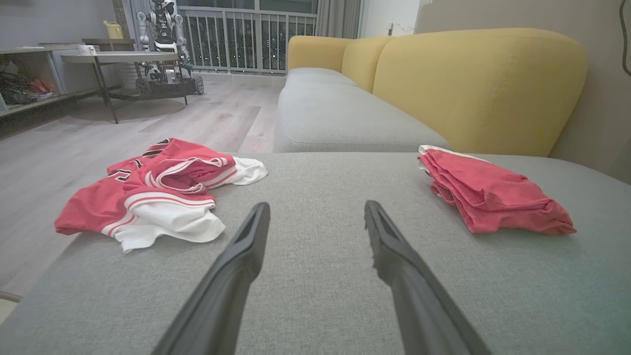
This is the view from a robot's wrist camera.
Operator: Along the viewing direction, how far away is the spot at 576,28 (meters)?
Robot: 0.699 meters from the camera.
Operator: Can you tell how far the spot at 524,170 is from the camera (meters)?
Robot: Maybe 0.493 meters.
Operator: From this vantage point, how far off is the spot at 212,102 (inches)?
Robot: 99.1 inches.
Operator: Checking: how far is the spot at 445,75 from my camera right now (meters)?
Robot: I'd say 0.874 meters.
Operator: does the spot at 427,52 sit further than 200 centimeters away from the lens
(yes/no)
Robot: no
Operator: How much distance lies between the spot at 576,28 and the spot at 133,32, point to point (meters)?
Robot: About 3.798 meters, straight-line.
